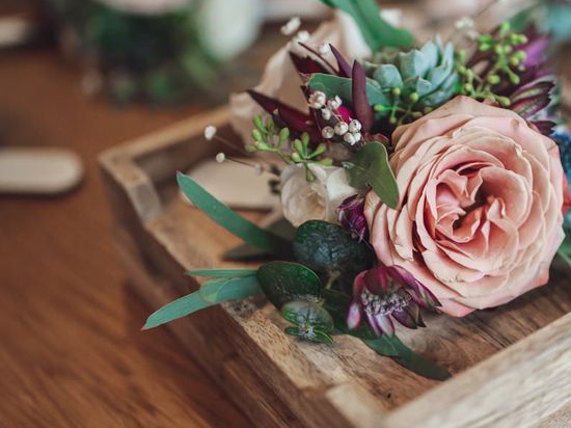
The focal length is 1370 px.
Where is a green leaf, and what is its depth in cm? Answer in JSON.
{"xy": [343, 0], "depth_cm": 43.3}
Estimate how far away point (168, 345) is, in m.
0.463
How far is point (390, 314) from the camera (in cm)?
39.2
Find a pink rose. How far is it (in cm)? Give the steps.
Pixel: (472, 205)
Opposite edges: (464, 315), (477, 103)
Size in pixels = sqrt((477 - 464)^2 + (315 - 103)^2) = 212 px
Actual size ≈ 6.0 cm
Depth = focal length * actual size / size in pixels = 1370 * 6.0 / 212 = 38.8 cm
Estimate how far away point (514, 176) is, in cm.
38.5
